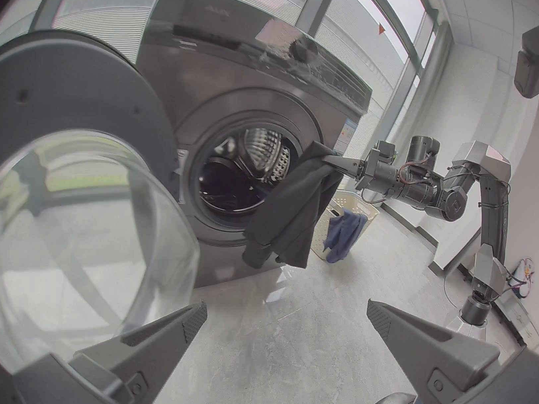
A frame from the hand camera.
| the blue cloth at 343,231 real width (cm) | 16.5 |
| the blue cloth at 343,231 camera depth (cm) | 82.1 |
